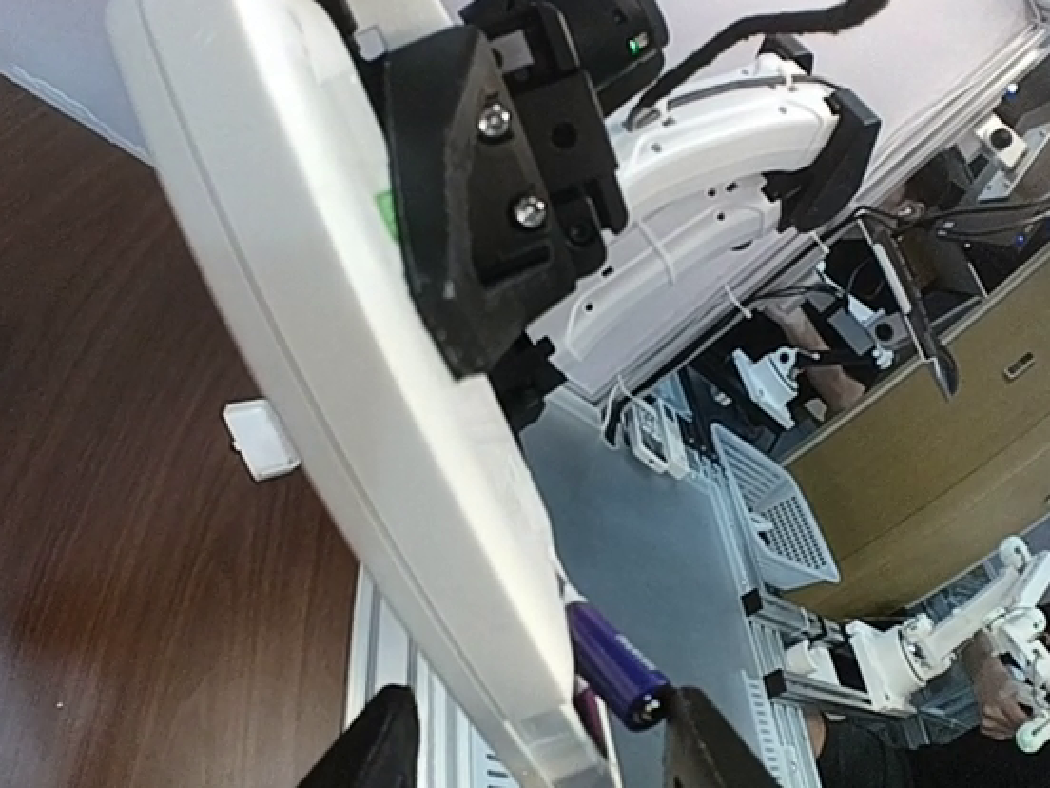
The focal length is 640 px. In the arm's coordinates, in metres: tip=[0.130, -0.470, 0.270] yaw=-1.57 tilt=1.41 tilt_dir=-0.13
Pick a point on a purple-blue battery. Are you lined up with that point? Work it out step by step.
Purple-blue battery: pixel (613, 665)
Where the gripper would land if lowered vertically: (540, 716)
Error right in the image ≈ 0.004 m
Error up in the image ≈ 0.005 m
Image right, in the arm's axes = (cos(yaw), sin(yaw)) = (cos(-1.57), sin(-1.57)) = (0.001, -1.000)
Image up, in the arm's axes = (-sin(yaw), cos(yaw)) = (1.000, 0.001)
Move = error right · image right + error up · image up = 0.004 · (0.001, -1.000) + 0.005 · (1.000, 0.001) = (0.005, -0.004) m
Goal = tip + move = (0.130, -0.470) + (0.005, -0.004) = (0.135, -0.474) m
Distance to move = √(0.005² + (-0.004)²) = 0.006 m
Lined up (within 0.02 m)? 0.006 < 0.02, so yes
